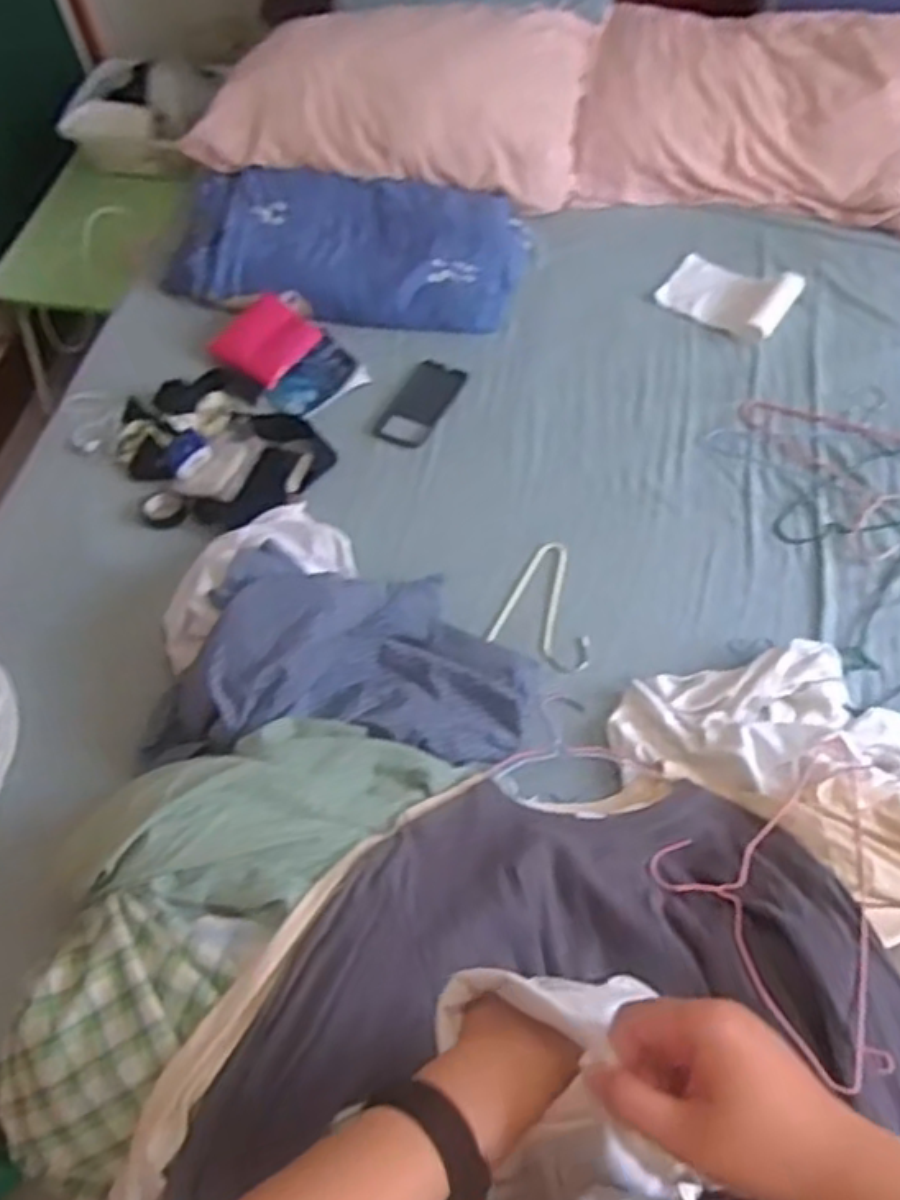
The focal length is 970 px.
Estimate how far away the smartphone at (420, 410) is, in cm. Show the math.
Edges: (445, 365), (390, 444)
Real span across the view ≈ 14.4 cm
Span in pixels = √((445 − 390)² + (444 − 365)²) = 96 px
Depth = focal length × real span ÷ span in pixels = 970 × 14.4 ÷ 96 = 145.5 cm
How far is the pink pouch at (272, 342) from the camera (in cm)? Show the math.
Edges: (221, 366), (294, 298)
Real span across the view ≈ 15.3 cm
Span in pixels = √((294 − 221)² + (366 − 298)²) = 100 px
Depth = focal length × real span ÷ span in pixels = 970 × 15.3 ÷ 100 = 148.4 cm
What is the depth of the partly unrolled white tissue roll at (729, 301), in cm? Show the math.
Edges: (660, 284), (791, 310)
Real span across the view ≈ 21.0 cm
Span in pixels = √((791 − 660)² + (310 − 284)²) = 134 px
Depth = focal length × real span ÷ span in pixels = 970 × 21.0 ÷ 134 = 152.0 cm
